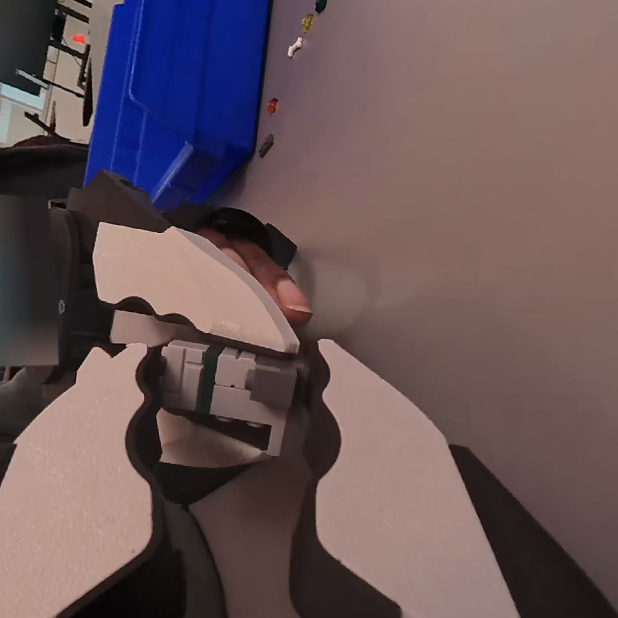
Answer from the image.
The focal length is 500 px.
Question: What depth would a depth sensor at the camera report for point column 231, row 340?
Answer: around 13.0cm

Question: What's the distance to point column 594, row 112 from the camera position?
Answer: around 18.7cm

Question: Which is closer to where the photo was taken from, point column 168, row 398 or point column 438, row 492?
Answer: point column 438, row 492

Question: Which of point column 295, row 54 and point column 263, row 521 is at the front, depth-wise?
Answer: point column 263, row 521

